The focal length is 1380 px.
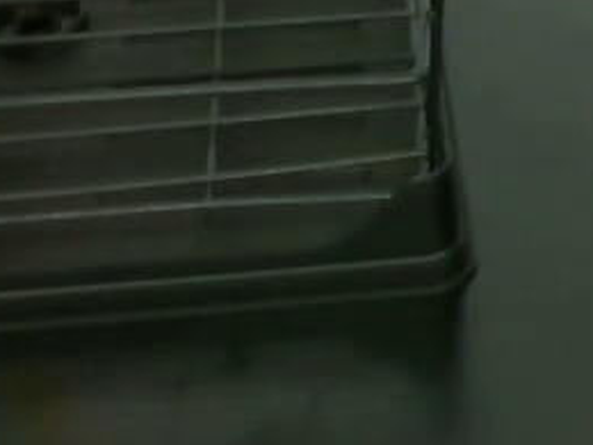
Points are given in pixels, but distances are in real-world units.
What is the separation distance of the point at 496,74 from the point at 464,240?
10.8cm

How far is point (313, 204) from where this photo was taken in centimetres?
44.7

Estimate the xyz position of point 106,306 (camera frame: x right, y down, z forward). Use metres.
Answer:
(-0.058, 0.026, 0.431)

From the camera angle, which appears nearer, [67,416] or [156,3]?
[67,416]

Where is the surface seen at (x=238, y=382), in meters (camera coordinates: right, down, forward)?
(-0.017, 0.046, 0.399)

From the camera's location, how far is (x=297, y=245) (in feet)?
1.447

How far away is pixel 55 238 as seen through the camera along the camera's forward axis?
455mm

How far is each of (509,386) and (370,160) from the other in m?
0.097

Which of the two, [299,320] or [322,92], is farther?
[322,92]

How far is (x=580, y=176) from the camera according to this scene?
46.0 centimetres

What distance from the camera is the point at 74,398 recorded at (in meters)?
0.400

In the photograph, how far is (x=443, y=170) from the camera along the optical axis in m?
0.440

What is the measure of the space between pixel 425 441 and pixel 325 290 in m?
0.072

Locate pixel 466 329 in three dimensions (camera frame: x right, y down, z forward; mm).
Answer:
(50, 32, 408)

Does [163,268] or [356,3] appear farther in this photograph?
[356,3]

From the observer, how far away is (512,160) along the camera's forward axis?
47.1 cm

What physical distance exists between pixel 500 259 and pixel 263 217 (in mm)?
79

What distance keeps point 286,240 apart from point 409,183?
0.044 meters

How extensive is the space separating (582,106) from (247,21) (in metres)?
0.144

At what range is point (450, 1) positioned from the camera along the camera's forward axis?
560 millimetres

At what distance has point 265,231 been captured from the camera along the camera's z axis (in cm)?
44.8
